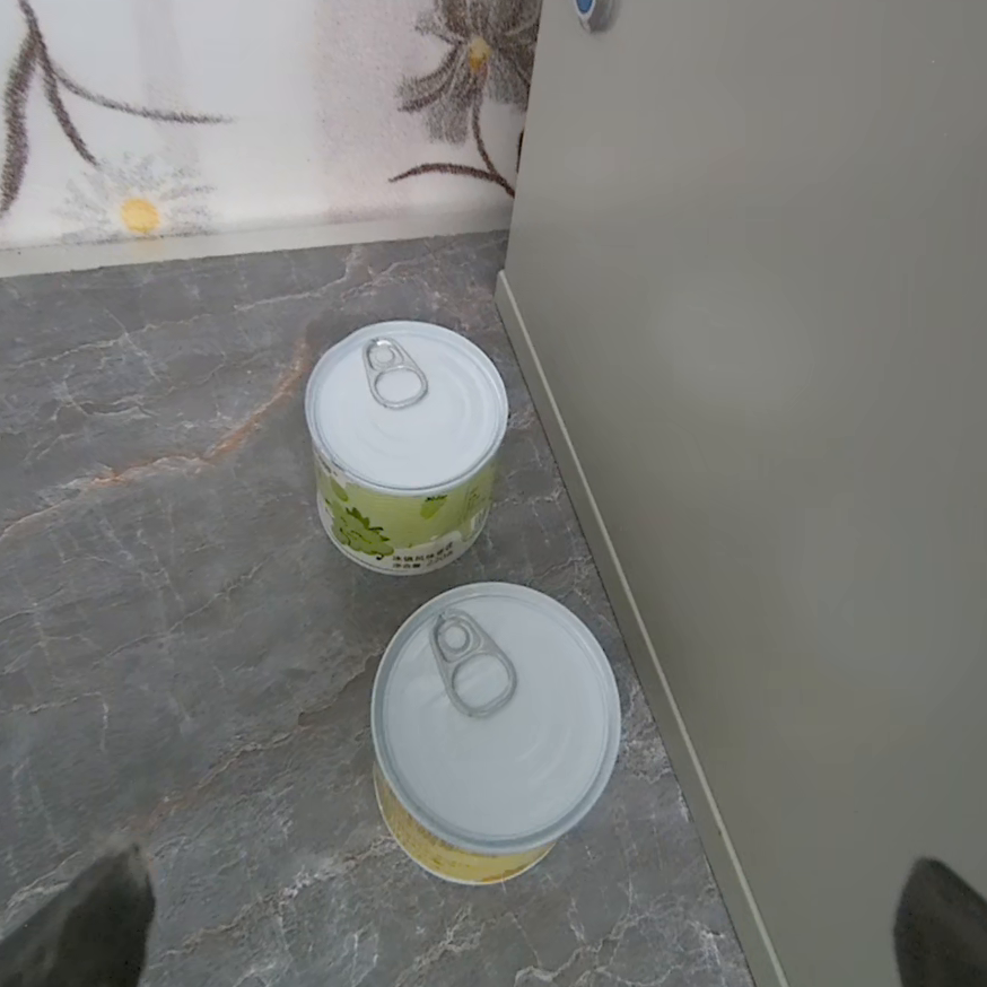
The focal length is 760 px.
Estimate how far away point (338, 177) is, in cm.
43.4
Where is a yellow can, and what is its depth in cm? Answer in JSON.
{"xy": [495, 725], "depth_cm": 22.6}
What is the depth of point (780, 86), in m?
0.17
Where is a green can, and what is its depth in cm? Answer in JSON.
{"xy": [404, 443], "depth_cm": 27.6}
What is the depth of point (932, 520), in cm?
15.0
